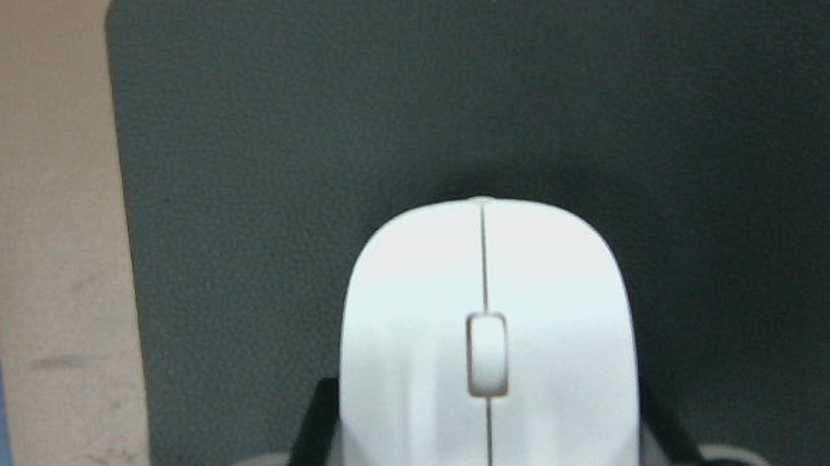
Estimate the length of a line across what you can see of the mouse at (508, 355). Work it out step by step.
Actual size: about 5.8 cm
Edge pixels: (340, 355), (634, 355)
Apparent size = 634 - 340 = 294 px
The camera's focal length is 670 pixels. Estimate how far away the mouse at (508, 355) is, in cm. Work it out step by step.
Distance from the camera = focal length * actual size / apparent size = 670 * 5.8 / 294 = 13.2 cm
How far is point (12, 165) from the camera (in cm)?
15.7
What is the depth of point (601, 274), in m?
0.135
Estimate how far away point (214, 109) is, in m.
0.154
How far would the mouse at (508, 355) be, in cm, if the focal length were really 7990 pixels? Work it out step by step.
Distance from the camera = focal length * actual size / apparent size = 7990 * 5.8 / 294 = 157.6 cm
